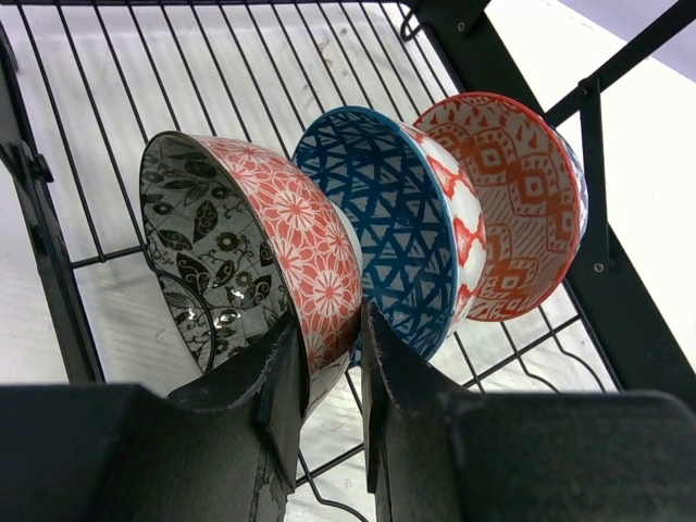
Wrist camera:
point (463,324) depth from viewpoint:
268 millimetres.
point (637,85) vs point (339,371) nearer camera:
Point (339,371).
distance to point (440,129) minus distance to point (338,287):
108 millimetres.
camera depth of point (343,202):
234 millimetres.
straight-line distance point (463,324) to point (338,287):
161 millimetres.
distance from camera to point (116,102):
238 millimetres.
